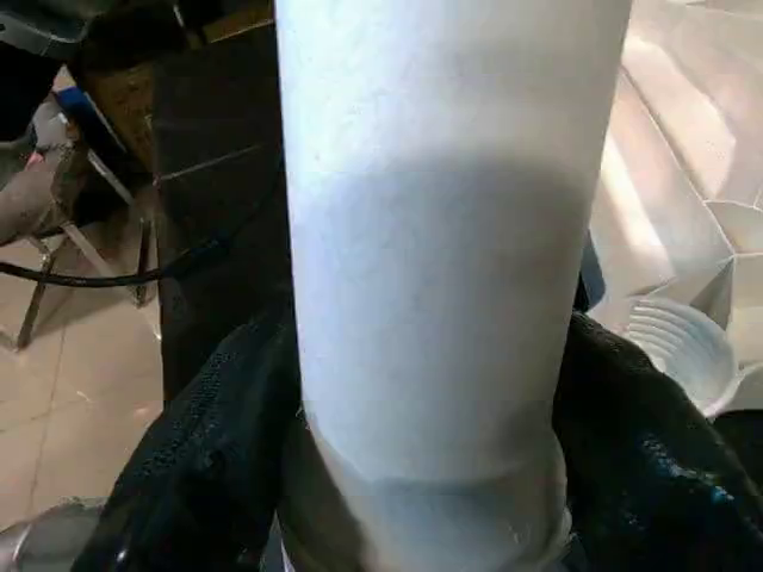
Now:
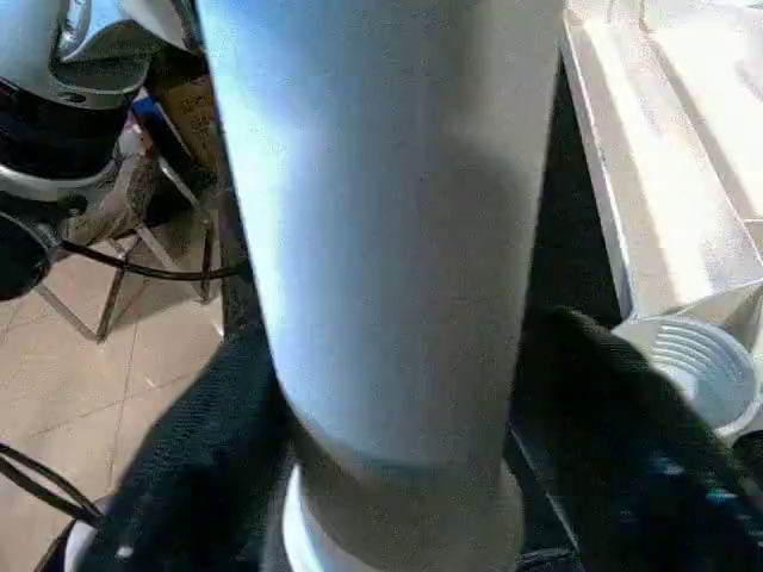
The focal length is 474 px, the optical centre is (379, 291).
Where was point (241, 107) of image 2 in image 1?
moved
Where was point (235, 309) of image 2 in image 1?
[171, 301]
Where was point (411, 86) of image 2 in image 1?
out of view
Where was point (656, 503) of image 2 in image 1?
on the gripper
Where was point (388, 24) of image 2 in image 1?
out of view
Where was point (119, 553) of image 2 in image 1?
on the gripper
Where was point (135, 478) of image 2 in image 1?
on the gripper
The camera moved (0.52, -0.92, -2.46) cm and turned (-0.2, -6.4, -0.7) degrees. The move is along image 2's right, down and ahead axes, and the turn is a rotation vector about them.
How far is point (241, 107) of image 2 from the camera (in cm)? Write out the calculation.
Same point in image 1: it moved, so can't triangulate
Depth by eye ≈ 5.4 cm
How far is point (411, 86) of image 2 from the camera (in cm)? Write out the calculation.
Same point in image 1: out of view, so can't triangulate
Depth by eye ≈ 4.9 cm
